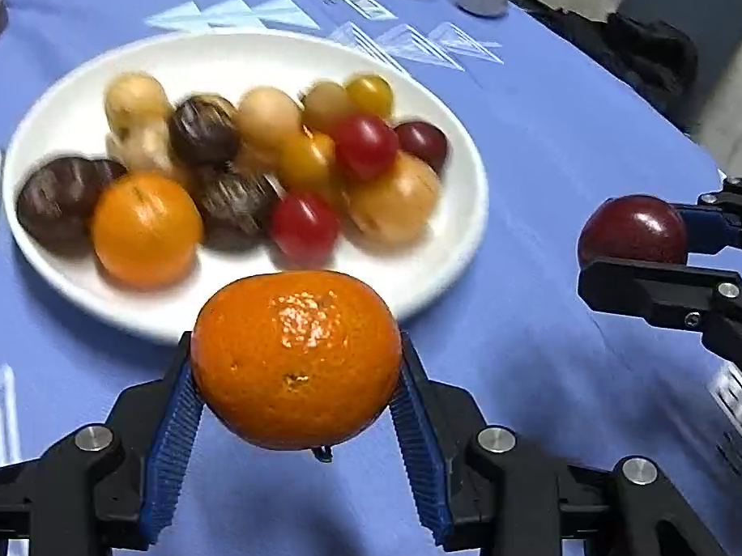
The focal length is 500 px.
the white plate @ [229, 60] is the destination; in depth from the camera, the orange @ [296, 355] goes farther
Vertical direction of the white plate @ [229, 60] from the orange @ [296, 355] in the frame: up
